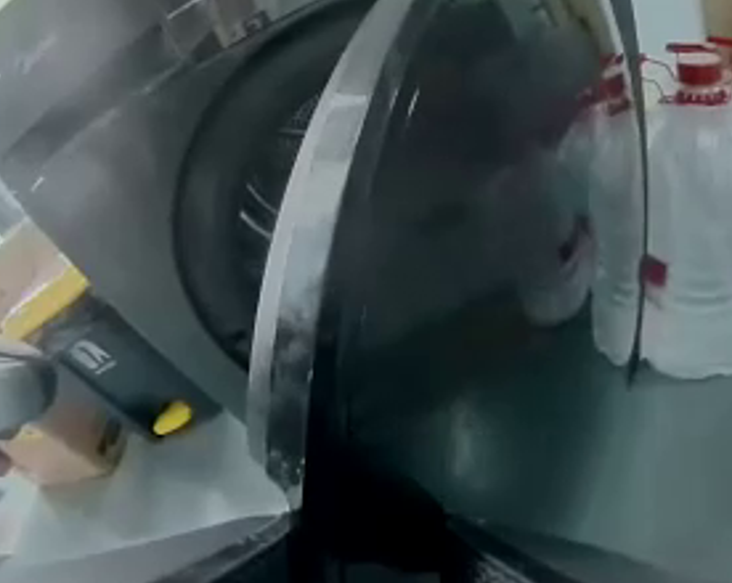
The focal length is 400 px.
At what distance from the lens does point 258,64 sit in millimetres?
280

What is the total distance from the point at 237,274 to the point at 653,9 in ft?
4.629

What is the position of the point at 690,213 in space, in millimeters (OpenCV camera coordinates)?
(441, -112, 449)

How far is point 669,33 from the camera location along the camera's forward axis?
956 mm

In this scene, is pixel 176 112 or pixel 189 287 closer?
pixel 176 112

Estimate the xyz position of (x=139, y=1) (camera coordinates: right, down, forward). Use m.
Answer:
(-0.164, -0.212, 0.234)

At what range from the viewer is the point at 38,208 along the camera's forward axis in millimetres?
308

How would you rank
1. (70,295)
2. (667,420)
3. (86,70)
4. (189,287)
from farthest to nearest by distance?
(70,295), (667,420), (189,287), (86,70)

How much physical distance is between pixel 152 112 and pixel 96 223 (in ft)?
0.393

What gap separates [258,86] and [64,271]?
0.743m

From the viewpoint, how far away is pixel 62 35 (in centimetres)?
23.2

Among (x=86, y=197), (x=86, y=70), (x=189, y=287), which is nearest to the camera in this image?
(x=86, y=70)

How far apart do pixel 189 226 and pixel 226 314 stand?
105 mm

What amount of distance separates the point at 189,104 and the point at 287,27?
9.5 cm

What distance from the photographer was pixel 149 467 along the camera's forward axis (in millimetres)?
1045

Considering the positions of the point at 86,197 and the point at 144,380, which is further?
the point at 144,380

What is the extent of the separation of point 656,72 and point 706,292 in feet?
1.102

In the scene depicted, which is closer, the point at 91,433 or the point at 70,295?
the point at 70,295

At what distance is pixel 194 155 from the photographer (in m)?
0.311

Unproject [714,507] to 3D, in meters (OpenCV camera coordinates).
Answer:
(0.550, 0.335, 0.452)

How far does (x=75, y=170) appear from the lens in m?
0.297

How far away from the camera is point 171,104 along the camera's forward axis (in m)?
0.282

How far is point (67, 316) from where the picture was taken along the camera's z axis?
0.782m
